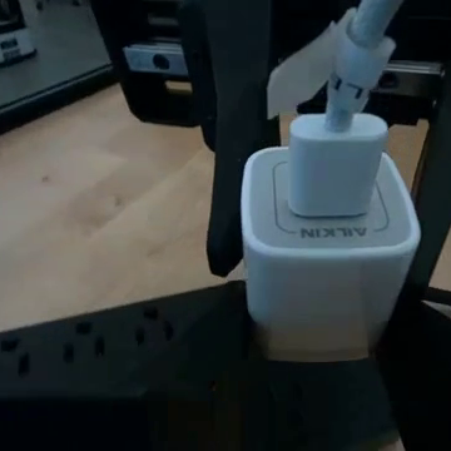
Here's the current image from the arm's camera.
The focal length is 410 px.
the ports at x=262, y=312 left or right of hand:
left
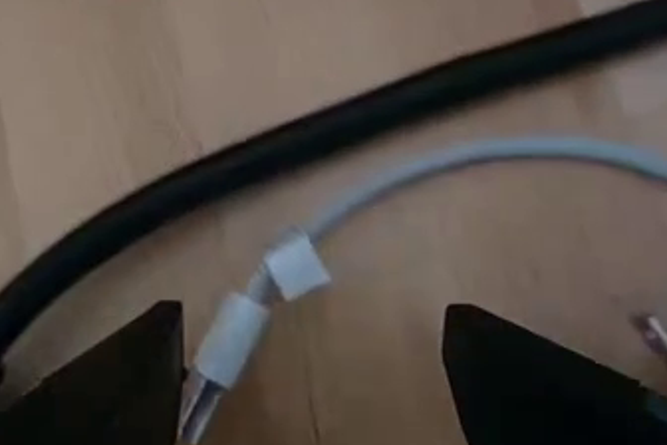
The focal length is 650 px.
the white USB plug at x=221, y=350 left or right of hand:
left
